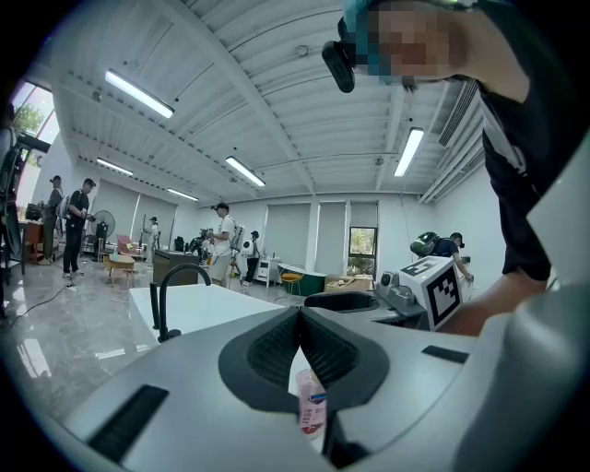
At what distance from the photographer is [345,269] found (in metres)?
3.484

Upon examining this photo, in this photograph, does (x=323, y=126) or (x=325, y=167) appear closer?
(x=323, y=126)

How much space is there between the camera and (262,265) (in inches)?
144.23

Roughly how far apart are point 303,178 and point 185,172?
11.143 feet

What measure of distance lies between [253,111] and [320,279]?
3325mm

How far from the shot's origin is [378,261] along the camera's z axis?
318.9cm

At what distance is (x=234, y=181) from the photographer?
3094 mm

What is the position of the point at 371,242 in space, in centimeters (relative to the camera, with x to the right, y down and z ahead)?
(203.3, 18.8, 342.6)

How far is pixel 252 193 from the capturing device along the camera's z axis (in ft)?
13.648

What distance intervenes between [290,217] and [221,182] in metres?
2.385

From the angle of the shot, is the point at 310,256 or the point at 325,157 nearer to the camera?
the point at 325,157

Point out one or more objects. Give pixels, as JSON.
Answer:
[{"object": "bottle", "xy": [311, 410]}]

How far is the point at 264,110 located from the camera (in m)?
1.458

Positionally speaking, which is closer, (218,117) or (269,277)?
(218,117)

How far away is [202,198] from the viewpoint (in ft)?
15.637

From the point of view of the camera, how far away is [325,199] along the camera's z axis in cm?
386.8

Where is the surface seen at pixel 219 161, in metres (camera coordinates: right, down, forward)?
(-1.789, -1.760, 2.839)

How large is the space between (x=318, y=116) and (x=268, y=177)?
2.122 m
